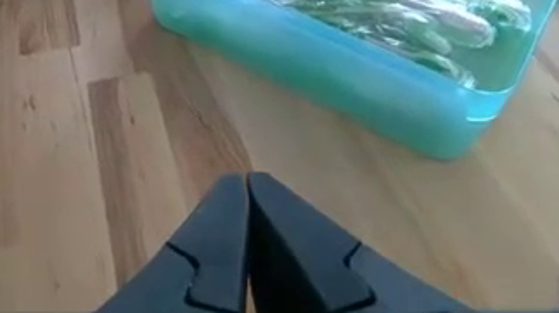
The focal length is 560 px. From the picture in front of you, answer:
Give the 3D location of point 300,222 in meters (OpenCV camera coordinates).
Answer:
(0.003, 0.009, 0.084)

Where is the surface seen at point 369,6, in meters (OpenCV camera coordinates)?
(0.060, -0.102, 0.383)

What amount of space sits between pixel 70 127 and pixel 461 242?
9.27 inches

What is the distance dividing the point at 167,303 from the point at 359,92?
0.969ft

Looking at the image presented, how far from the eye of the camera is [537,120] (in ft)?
1.257

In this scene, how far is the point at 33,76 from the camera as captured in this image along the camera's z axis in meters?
0.362

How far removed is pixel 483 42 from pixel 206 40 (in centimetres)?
17.8

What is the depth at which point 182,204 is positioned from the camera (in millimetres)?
314

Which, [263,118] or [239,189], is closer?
[239,189]

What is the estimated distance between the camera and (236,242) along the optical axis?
76mm

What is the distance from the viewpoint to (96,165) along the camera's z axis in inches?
12.76

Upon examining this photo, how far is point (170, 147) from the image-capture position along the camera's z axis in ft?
1.109

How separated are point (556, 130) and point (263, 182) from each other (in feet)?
1.072

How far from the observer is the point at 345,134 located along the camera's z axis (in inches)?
14.15

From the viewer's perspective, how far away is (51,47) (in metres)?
0.381

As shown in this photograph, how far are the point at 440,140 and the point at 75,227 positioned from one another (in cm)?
21.2

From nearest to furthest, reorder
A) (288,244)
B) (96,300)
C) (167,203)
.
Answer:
(288,244), (96,300), (167,203)

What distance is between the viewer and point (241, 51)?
1.241 feet

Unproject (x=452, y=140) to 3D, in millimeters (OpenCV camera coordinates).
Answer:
(97, -10, 336)

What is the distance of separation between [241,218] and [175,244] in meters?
0.013

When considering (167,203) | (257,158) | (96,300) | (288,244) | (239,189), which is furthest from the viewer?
(257,158)

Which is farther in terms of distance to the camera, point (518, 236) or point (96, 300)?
point (518, 236)
